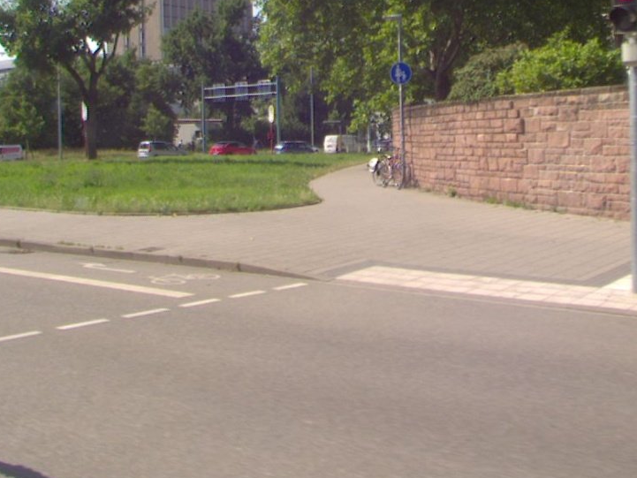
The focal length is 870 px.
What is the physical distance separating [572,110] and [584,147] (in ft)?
2.38

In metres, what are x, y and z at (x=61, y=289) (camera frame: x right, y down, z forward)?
(-2.87, 0.53, 9.91)

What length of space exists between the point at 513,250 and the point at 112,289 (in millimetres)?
5595

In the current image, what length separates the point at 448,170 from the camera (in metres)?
20.9

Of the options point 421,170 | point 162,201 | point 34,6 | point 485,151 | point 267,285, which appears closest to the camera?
point 267,285

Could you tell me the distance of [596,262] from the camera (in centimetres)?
1103

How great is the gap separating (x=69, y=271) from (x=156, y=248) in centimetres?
181

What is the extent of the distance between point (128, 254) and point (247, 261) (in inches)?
88.5

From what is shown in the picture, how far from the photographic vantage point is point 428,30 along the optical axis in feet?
85.7

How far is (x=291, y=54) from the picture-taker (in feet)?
104

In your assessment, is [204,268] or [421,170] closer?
[204,268]

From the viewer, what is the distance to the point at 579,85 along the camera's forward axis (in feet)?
55.7

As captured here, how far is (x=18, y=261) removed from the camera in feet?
41.4

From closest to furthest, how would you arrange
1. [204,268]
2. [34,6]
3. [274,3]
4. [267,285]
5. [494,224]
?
[267,285], [204,268], [494,224], [274,3], [34,6]

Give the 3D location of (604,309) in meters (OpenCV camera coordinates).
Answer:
(2.78, 0.65, 8.44)

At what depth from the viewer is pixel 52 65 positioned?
148 feet

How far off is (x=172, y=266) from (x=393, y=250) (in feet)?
10.1

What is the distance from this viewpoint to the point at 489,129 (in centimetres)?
1855

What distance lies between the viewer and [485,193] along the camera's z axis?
1898cm

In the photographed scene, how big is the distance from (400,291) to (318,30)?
29578mm

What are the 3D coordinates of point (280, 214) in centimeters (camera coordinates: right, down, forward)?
(-76, -49, 1739)

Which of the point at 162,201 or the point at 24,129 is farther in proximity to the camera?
the point at 24,129

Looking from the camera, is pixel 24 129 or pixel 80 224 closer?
pixel 80 224
